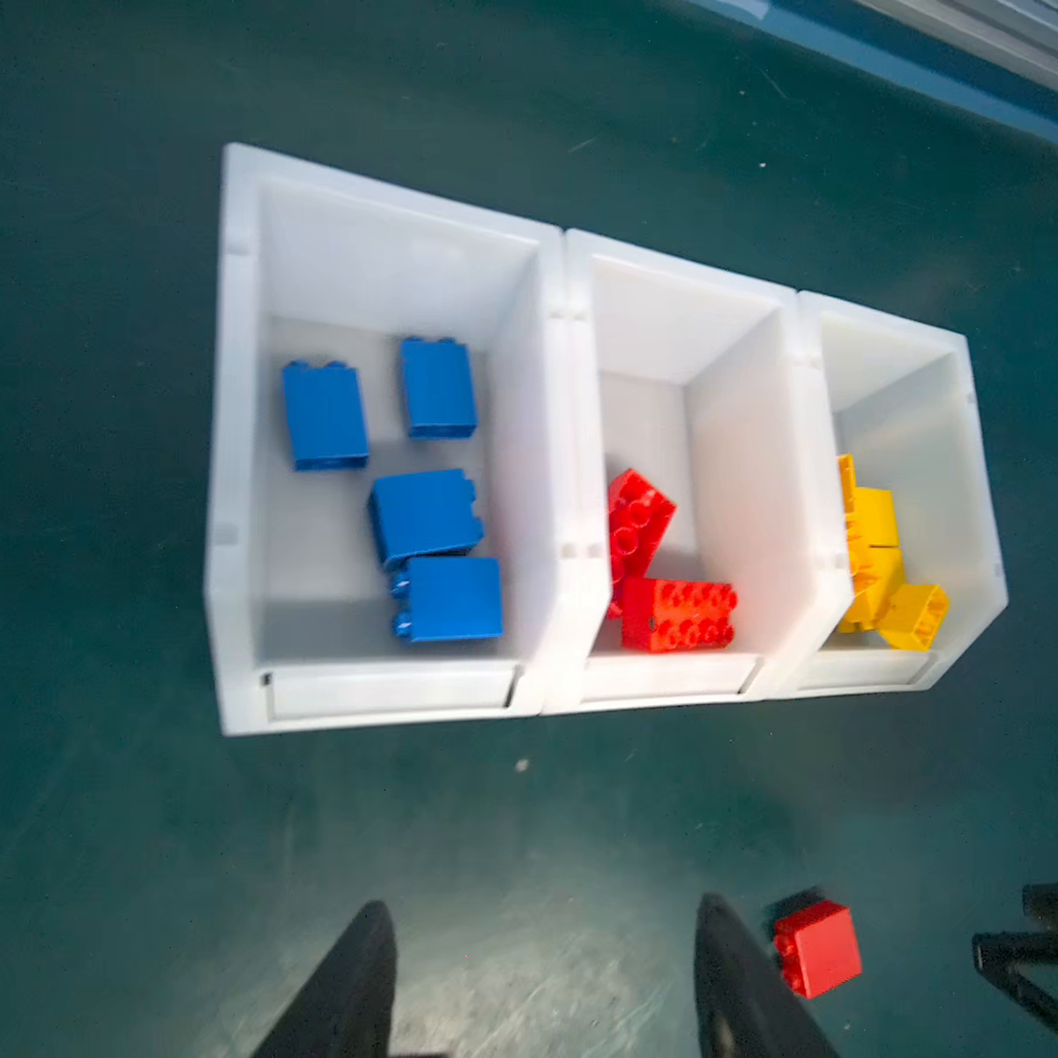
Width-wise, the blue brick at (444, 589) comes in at 4.1 centimeters.
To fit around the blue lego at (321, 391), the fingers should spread 3.0 centimeters.
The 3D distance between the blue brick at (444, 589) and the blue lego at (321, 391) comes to 9.6 centimeters.
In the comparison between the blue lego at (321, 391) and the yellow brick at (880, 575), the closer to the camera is the blue lego.
